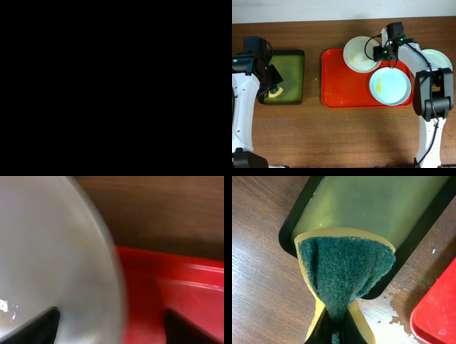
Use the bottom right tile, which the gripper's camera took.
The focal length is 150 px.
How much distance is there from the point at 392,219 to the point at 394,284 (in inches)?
4.73

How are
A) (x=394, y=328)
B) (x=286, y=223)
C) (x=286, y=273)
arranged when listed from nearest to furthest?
(x=286, y=223) → (x=286, y=273) → (x=394, y=328)

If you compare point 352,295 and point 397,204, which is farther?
point 397,204

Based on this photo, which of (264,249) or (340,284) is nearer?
(340,284)

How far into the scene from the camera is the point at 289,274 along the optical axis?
0.277 metres

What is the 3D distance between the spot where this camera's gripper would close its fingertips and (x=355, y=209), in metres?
0.203

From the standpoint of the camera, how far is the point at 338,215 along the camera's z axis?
25.8 centimetres

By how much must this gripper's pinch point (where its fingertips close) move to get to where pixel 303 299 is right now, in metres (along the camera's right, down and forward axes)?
(-0.074, 0.042, 0.193)

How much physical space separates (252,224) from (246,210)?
2.5cm

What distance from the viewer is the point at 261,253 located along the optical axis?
0.267 metres

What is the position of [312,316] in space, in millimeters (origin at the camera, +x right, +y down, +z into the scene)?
(-61, 111, 295)

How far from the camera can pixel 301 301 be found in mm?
288

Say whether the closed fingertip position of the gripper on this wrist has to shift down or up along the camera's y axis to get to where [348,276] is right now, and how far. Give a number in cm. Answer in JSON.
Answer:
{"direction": "up", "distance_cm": 2.6}

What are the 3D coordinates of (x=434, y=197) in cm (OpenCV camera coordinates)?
(15.1, -10.4, 25.8)

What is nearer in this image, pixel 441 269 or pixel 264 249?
pixel 264 249

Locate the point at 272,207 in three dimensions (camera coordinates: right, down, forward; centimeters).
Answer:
(-12.3, -9.1, 25.3)

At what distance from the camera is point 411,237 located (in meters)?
0.255

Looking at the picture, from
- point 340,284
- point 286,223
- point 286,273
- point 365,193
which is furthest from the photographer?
point 286,273

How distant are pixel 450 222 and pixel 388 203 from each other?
11.6cm

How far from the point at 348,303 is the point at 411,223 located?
234 mm

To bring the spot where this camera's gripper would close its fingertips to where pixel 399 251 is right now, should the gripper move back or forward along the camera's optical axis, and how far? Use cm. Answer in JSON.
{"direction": "forward", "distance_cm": 16.8}

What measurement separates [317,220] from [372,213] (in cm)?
9.4

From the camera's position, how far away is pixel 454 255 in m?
0.284

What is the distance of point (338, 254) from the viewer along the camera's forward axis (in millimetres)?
77

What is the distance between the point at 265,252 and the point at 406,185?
0.880 ft

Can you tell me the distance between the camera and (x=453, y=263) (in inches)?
11.03

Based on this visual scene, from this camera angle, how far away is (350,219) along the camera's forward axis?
0.260 m
